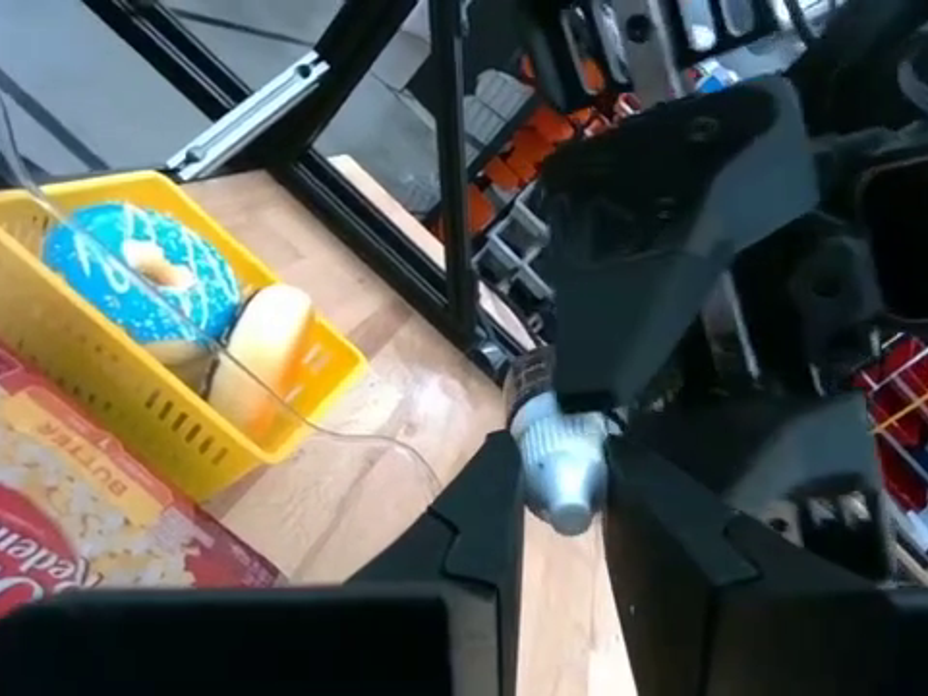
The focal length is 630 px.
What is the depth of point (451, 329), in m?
0.565
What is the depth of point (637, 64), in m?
0.149
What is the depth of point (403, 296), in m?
0.564
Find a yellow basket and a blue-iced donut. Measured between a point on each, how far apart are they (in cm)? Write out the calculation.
Yellow basket: pixel (182, 437), depth ≈ 25.0 cm
Blue-iced donut: pixel (136, 234), depth ≈ 27.4 cm
Offset in the image plane ≈ 9.2 cm
Depth offset = 27.4 - 25.0 = 2.4 cm
Straight-line distance = √(offset in the image plane² + depth offset²) = √(9.2² + 2.4²) = 9.5 cm
